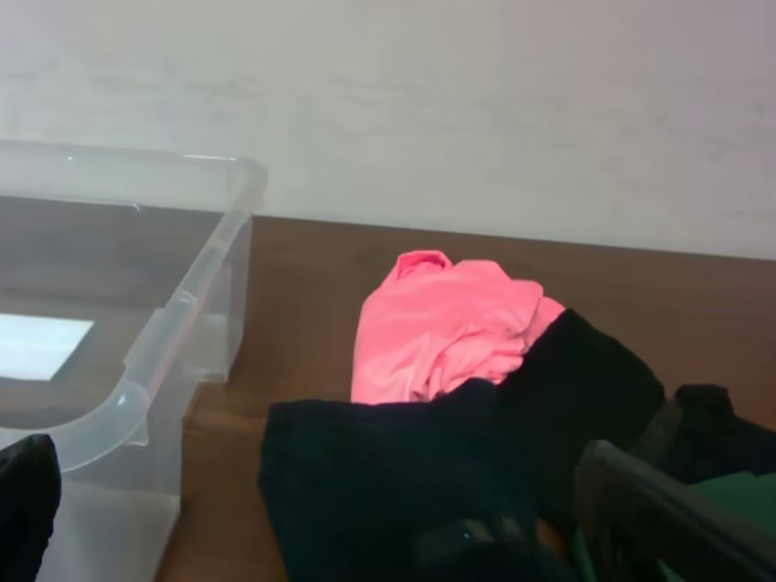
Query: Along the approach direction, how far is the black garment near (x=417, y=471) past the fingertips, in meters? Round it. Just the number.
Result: 0.12
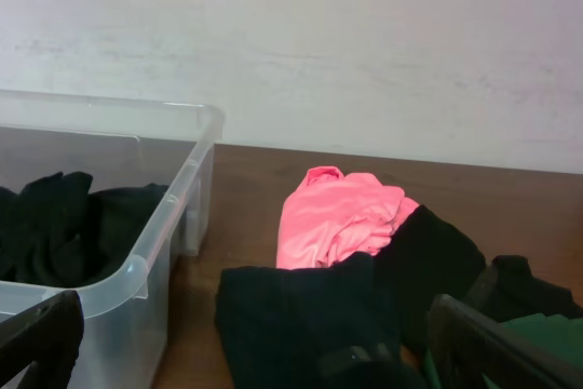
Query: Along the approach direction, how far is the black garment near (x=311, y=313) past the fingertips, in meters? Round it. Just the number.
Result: 0.12
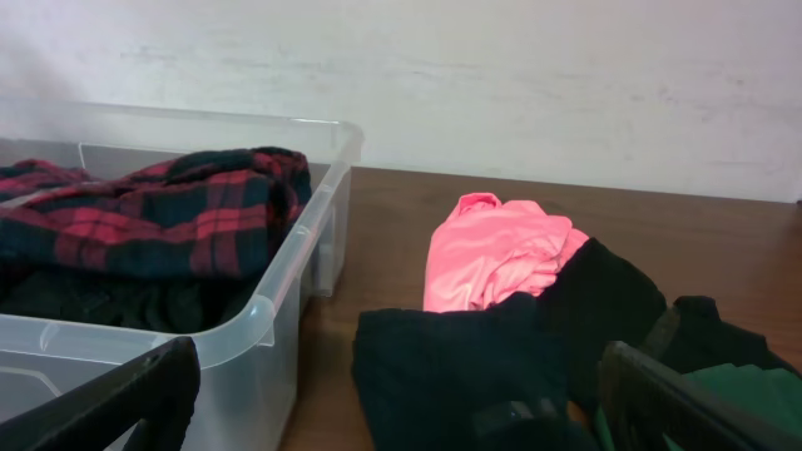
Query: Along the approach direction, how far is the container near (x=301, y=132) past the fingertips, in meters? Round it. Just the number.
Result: 0.30
